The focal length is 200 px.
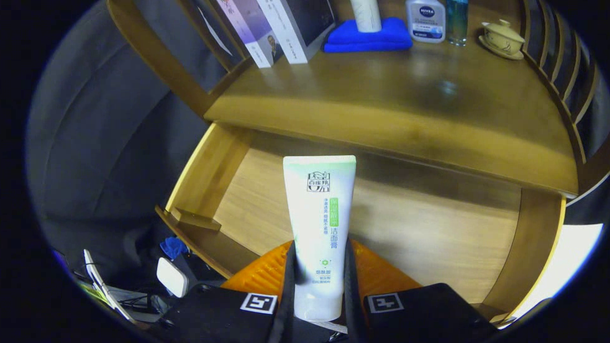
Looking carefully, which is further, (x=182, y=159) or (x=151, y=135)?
(x=182, y=159)

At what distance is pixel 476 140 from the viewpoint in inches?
5.38

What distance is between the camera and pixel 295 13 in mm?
199

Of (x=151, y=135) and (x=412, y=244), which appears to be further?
(x=151, y=135)

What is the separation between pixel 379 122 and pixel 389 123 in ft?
0.035

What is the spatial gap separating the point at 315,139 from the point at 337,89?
8.2 cm

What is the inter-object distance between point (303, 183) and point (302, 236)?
3.8 cm

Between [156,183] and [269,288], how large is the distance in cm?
86.8

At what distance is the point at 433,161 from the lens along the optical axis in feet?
0.487

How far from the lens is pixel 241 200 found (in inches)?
13.36

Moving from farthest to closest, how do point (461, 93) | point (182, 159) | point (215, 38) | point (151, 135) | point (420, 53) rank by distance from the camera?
point (182, 159) → point (151, 135) → point (215, 38) → point (420, 53) → point (461, 93)

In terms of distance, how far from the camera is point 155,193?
0.694 meters

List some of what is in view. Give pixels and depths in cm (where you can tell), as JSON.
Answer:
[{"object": "folded blue cloth", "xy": [369, 36], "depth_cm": 23.1}, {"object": "blue glass bottle", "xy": [456, 15]}, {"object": "countertop stand leaning books", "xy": [282, 5]}, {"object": "pulled-open wooden drawer", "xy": [419, 229], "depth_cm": 23.0}, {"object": "wooden countertop", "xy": [406, 97], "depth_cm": 18.7}, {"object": "lidded teacup", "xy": [503, 38]}]

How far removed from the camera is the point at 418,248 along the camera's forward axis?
0.220 meters

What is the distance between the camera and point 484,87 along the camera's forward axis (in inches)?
6.01

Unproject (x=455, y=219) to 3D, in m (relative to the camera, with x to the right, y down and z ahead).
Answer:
(0.203, 0.080, 0.216)

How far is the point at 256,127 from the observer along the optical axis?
0.247 meters

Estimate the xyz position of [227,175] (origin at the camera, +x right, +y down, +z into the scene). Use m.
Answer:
(-0.142, 0.010, 0.354)
